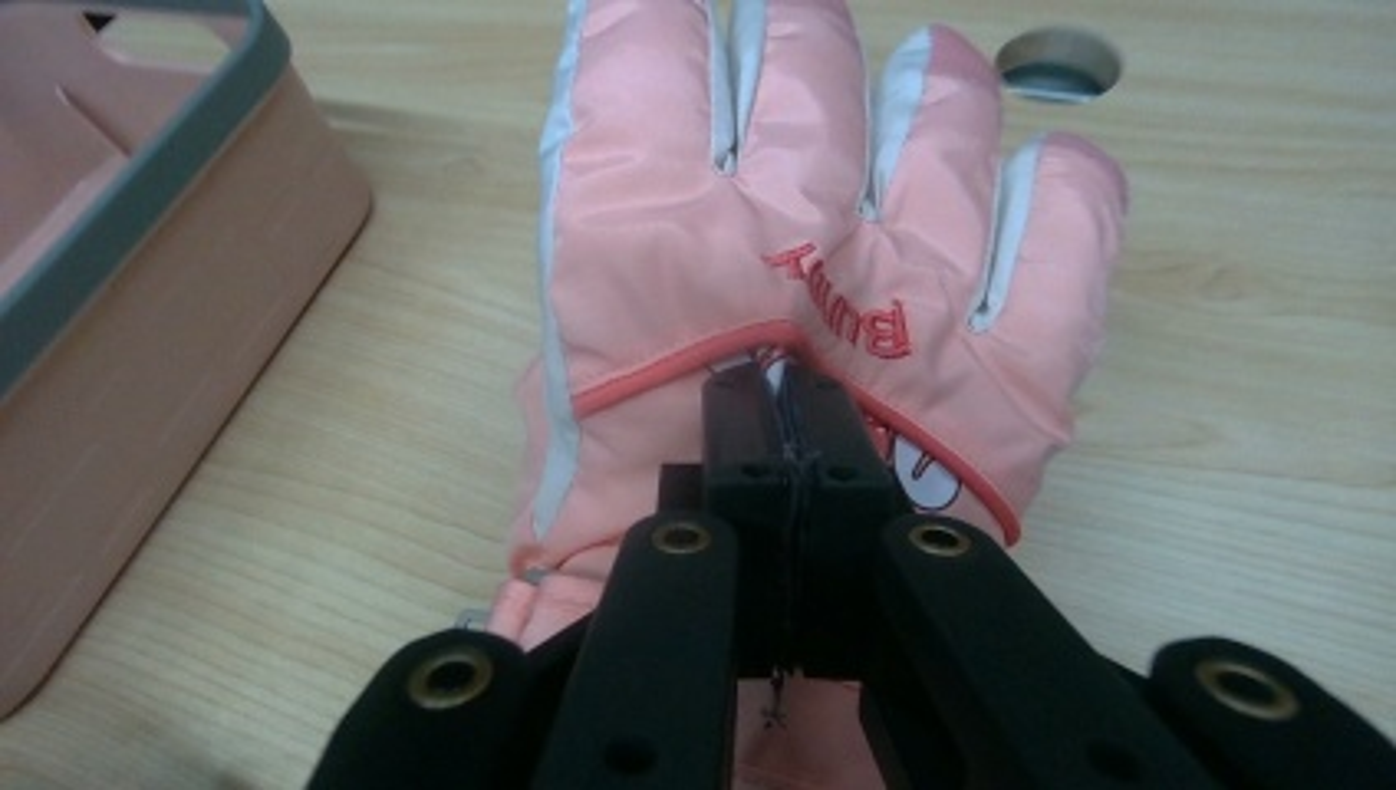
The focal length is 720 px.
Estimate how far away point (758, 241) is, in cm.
11.6
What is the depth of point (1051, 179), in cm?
14.1
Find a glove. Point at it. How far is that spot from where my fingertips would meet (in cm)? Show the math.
Where the fingertips would meet: pixel (753, 436), depth ≈ 11.2 cm
Glove: pixel (811, 225), depth ≈ 11.9 cm
Forward = object depth - fingertip depth = 11.9 - 11.2 = 0.7 cm
Right of the fingertips ≈ 1.0 cm
Down from the fingertips ≈ -3.5 cm
Distance = √(forward² + right² + down²) = √(0.7² + 1.0² + (-3.5)²) = 3.7 cm
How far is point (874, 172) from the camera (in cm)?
14.2
